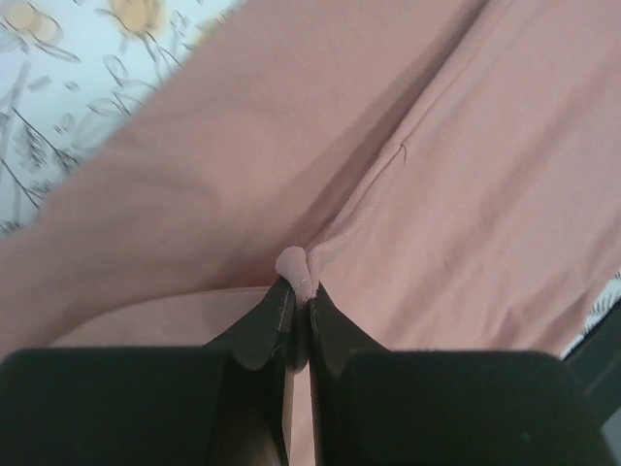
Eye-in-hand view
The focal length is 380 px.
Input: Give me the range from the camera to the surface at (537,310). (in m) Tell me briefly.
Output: 0.289 metres.
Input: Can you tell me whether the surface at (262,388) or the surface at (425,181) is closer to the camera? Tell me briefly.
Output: Looks like the surface at (262,388).
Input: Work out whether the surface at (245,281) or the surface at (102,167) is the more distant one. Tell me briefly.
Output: It's the surface at (245,281).
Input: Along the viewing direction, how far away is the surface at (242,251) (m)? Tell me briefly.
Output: Around 0.189 metres.
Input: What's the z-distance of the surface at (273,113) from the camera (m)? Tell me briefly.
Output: Its depth is about 0.174 metres.
